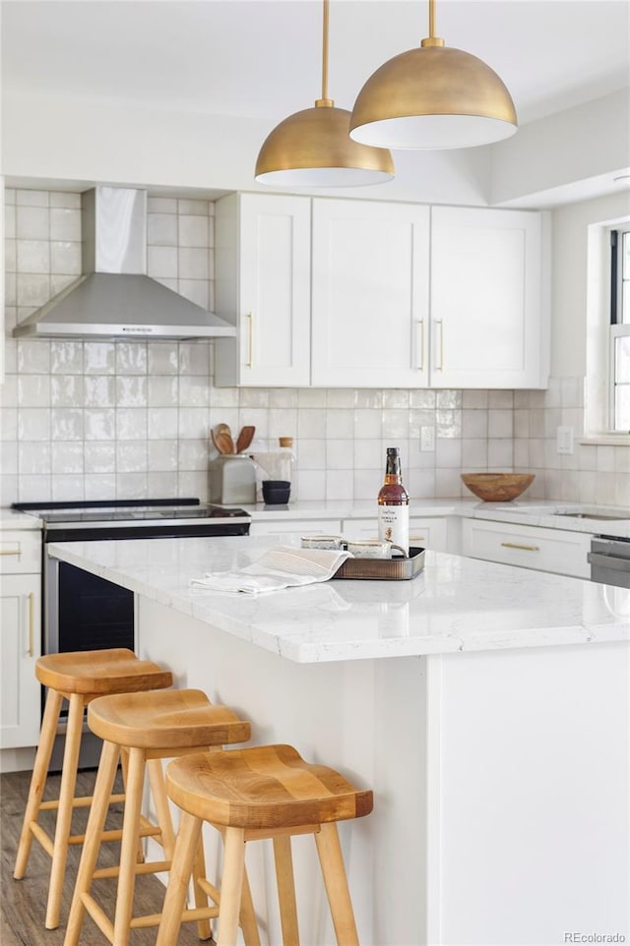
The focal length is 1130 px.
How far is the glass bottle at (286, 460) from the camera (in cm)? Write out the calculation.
Edge pixels: (285, 436), (286, 481)
Actual size ~ 20.2 cm
Size in pixels = sqrt((286 - 285)**2 + (481 - 436)**2) = 45 px
Distance = focal length * actual size / size in pixels = 1130 * 20.2 / 45 = 507.2 cm
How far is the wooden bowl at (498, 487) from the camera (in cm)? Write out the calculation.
Edge pixels: (461, 479), (534, 479)
Actual size ~ 32.3 cm
Size in pixels = 534 - 461 = 73 px
Distance = focal length * actual size / size in pixels = 1130 * 32.3 / 73 = 500.0 cm
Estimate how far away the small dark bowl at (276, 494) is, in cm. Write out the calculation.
Edge pixels: (261, 492), (290, 492)
Actual size ~ 12.5 cm
Size in pixels = 290 - 261 = 29 px
Distance = focal length * actual size / size in pixels = 1130 * 12.5 / 29 = 487.1 cm
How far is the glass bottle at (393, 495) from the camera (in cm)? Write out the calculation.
Edge pixels: (391, 447), (394, 547)
Actual size ~ 23.4 cm
Size in pixels = sqrt((394 - 391)**2 + (547 - 447)**2) = 100 px
Distance = focal length * actual size / size in pixels = 1130 * 23.4 / 100 = 264.4 cm
